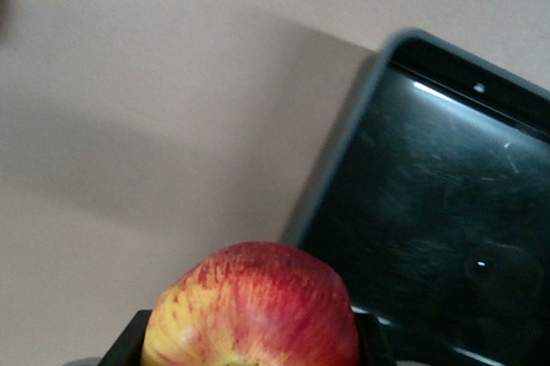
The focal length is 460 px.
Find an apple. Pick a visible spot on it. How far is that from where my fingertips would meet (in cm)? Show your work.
Where the fingertips would meet: pixel (255, 346), depth: about 16.4 cm
Apple: pixel (253, 352), depth: about 12.7 cm
Forward = object depth - fingertip depth = 12.7 - 16.4 = -3.7 cm
Right of the fingertips: about 0.2 cm
Down from the fingertips: about -1.3 cm
Straight-line distance = sqrt(forward^2 + right^2 + down^2) = sqrt((-3.7)^2 + 0.2^2 + (-1.3)^2) = 3.9 cm
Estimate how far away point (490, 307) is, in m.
0.361
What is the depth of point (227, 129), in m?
0.329
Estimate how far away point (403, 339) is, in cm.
37.0
